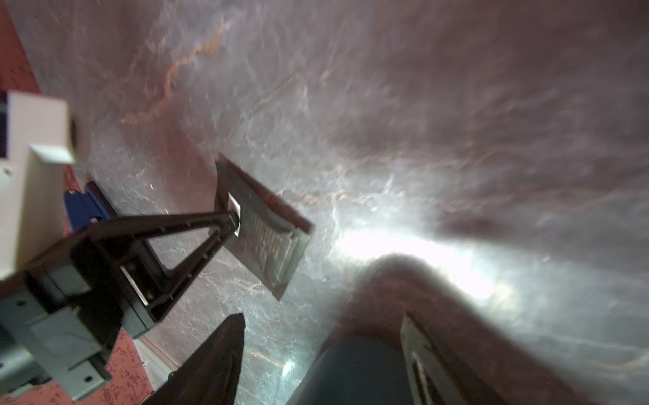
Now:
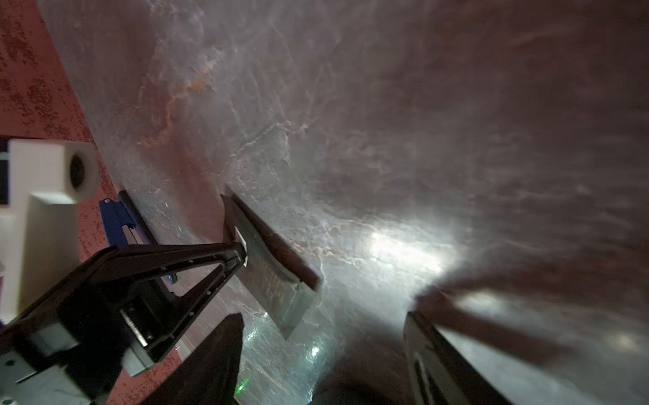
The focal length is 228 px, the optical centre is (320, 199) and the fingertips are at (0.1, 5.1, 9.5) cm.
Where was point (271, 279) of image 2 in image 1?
[266, 236]
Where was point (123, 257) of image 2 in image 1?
[118, 221]
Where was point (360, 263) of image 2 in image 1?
[372, 199]
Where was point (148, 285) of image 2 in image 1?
[144, 249]
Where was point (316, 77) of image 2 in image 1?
[340, 27]
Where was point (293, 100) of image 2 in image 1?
[316, 51]
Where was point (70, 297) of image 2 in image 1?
[77, 245]
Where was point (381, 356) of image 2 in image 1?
[389, 289]
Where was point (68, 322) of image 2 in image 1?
[80, 265]
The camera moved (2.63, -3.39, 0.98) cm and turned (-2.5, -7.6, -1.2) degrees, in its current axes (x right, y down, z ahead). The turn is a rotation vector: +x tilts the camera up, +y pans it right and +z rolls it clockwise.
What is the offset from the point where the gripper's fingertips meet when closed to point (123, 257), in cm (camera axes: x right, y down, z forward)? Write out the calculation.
Same point in image 1: (118, 221)
Lens distortion: small
Corrected for the turn = (118, 221) rotated by (2.5, 7.6, 1.2) degrees = (167, 206)
Disparity in y = 206 - 257 = -51 px
Pixels from centre = 206 - 199 = 7 px
Depth = (focal length × move down - pixels from centre × move ahead) / disparity = (228 × (-3.39) - 7 × 0.98) / (-51) = (-772.92 - 6.86) / (-51) = -779.78 / (-51) = 15.3 cm
Right of the camera ≈ -13.3 cm
Down from the camera ≈ 3.7 cm
From the fingertips = (right, down, depth) - fingertips = (-13.3, 3.7, 15.3) - (0.1, 5.1, 9.5) = (-13.4, -1.4, 5.8) cm
Between the fingers? no
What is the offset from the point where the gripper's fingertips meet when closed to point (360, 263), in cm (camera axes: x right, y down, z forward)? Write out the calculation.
Same point in image 1: (372, 199)
Lens distortion: small
Corrected for the turn = (372, 199) rotated by (2.5, 7.6, 1.2) degrees = (405, 190)
Disparity in y = 190 - 263 = -73 px
Pixels from centre = 190 - 199 = -9 px
Depth = (focal length × move down - pixels from centre × move ahead) / disparity = (228 × (-3.39) - (-9) × 0.98) / (-73) = (-772.92 - (-8.82)) / (-73) = -764.1 / (-73) = 10.5 cm
Right of the camera ≈ 1.8 cm
Down from the camera ≈ 2.8 cm
From the fingertips = (right, down, depth) - fingertips = (1.8, 2.8, 10.5) - (0.1, 5.1, 9.5) = (1.7, -2.3, 1.0) cm
Between the fingers? no
